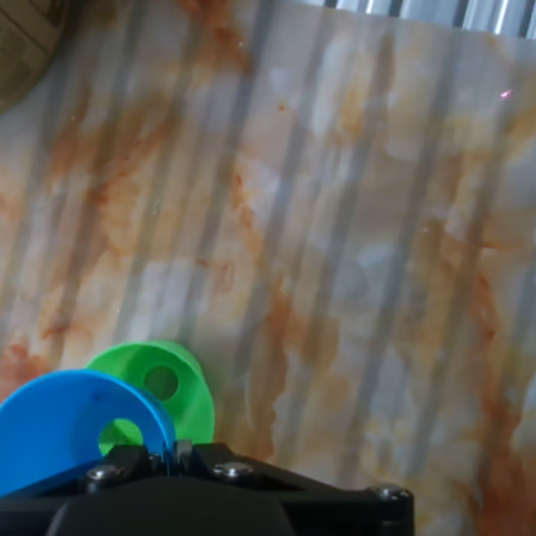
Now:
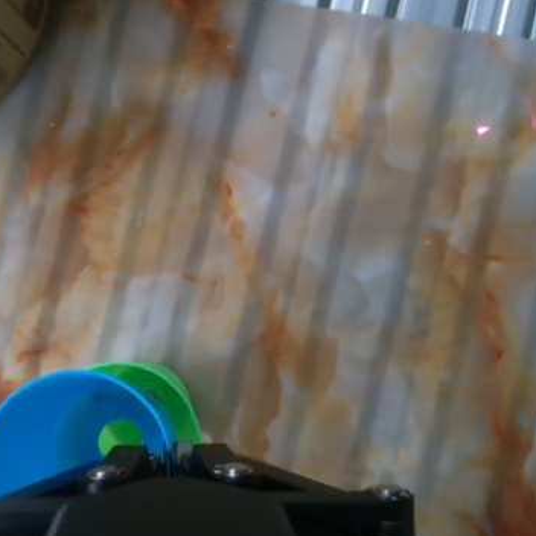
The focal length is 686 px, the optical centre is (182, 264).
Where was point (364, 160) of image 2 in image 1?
[367, 153]
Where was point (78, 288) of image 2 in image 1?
[98, 271]
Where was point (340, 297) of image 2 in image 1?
[342, 281]
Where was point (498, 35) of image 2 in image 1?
[496, 34]
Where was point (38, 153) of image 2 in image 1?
[60, 144]
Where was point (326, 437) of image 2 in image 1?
[328, 410]
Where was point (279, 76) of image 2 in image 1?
[287, 73]
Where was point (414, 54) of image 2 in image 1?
[416, 51]
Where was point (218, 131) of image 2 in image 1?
[229, 125]
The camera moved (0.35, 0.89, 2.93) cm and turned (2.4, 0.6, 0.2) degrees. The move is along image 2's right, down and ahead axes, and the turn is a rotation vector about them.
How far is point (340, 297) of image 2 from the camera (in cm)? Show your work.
Same point in image 1: (342, 281)
Lens distortion: small
Without the rotation = (342, 281) rotated by (-2.4, -0.6, -0.2) degrees = (335, 309)
Parallax in y = 309 - 297 = 12 px
Pixels from centre = 309 - 264 = 45 px
Depth = (focal length * move down - pixels from centre * move ahead) / parallax = (686 * 0.89 - 45 * 2.93) / 12 = (610.54 - 131.85) / 12 = 478.69 / 12 = 39.9 cm
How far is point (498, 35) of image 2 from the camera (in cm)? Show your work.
Same point in image 1: (496, 34)
Lens distortion: small
Without the rotation = (496, 34) rotated by (-2.4, -0.6, -0.2) degrees = (483, 65)
Parallax in y = 65 - 35 = 30 px
Pixels from centre = 65 - 264 = -199 px
Depth = (focal length * move down - pixels from centre * move ahead) / parallax = (686 * 0.89 - (-199) * 2.93) / 30 = (610.54 - (-583.07)) / 30 = 1193.61 / 30 = 39.8 cm
